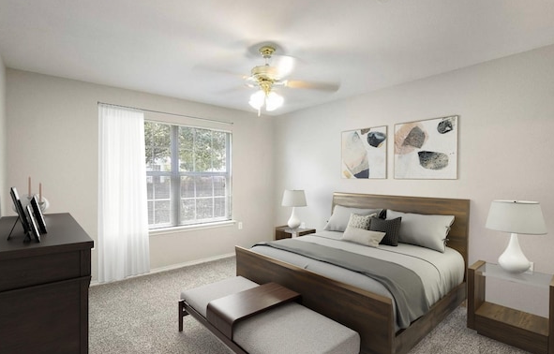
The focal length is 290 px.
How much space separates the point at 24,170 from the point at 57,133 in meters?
0.53

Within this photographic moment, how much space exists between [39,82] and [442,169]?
15.3ft

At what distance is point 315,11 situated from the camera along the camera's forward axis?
209cm

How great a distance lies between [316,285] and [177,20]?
7.55 feet

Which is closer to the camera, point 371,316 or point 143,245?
point 371,316

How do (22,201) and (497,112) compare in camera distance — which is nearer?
(22,201)

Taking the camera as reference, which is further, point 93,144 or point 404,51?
point 93,144

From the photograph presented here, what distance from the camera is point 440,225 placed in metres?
3.11

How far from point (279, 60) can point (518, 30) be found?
1970 mm

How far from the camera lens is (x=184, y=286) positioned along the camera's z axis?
3.56 metres

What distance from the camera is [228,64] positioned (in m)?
3.00

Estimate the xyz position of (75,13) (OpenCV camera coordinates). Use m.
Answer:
(-1.45, -1.18, 2.09)

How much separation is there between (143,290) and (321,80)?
3.28m

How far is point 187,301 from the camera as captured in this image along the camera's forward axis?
8.11 feet

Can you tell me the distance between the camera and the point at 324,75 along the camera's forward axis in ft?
11.0

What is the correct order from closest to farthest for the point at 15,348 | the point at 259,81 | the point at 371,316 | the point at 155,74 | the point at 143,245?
the point at 15,348, the point at 371,316, the point at 259,81, the point at 155,74, the point at 143,245

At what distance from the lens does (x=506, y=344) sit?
7.81 feet

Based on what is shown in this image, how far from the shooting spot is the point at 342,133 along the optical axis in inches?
172

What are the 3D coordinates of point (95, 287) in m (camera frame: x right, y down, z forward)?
(-2.23, 1.35, 3.49)

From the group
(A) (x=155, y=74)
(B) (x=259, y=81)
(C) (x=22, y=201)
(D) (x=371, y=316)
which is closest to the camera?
(C) (x=22, y=201)

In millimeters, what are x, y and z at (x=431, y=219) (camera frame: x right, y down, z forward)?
(1681, 466, 3195)

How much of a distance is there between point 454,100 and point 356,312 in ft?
8.50

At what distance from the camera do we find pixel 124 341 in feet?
7.76
